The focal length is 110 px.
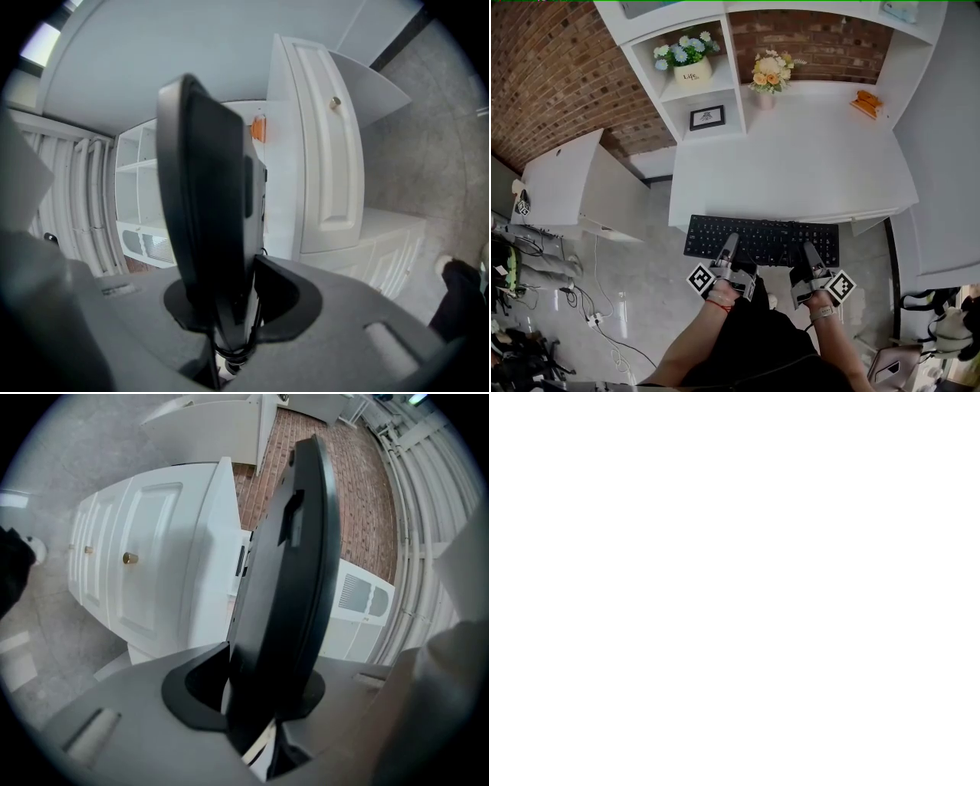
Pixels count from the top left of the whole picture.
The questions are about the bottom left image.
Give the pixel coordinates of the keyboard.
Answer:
(287,585)

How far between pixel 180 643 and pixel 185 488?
10.11 inches

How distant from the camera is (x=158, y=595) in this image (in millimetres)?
162

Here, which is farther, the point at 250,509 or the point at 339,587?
the point at 250,509

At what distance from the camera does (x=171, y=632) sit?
6.61 inches

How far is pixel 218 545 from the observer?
23.2cm

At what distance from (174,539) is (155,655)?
225 mm

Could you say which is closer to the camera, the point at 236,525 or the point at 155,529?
the point at 155,529

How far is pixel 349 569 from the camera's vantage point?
1.570ft

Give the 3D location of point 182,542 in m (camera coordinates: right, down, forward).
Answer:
(-0.091, -0.065, 0.151)

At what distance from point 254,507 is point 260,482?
0.806 feet

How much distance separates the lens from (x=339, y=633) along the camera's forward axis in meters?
0.668

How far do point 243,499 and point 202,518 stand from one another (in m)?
0.821

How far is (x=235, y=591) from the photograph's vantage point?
545 millimetres

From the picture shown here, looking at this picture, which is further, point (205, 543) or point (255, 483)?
point (255, 483)

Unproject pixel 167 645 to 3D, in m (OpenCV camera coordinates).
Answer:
(-0.139, 0.104, 0.171)

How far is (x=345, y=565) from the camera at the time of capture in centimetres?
47.7

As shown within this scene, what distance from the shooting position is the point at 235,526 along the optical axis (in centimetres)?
35.5
